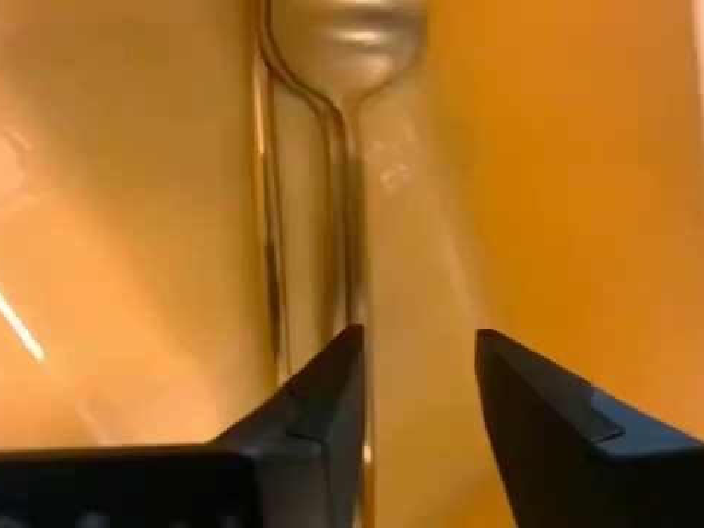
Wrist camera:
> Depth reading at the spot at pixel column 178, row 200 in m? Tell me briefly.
It's about 0.116m away.
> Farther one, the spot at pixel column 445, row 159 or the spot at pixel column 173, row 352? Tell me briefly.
The farther one is the spot at pixel column 445, row 159.
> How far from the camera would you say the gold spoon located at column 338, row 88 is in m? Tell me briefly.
0.129m, roughly.
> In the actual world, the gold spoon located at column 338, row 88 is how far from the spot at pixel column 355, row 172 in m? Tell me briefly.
Just about 0.023m.
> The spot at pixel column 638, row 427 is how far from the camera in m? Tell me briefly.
0.060m or so.
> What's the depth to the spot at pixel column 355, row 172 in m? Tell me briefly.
Approximately 0.135m.
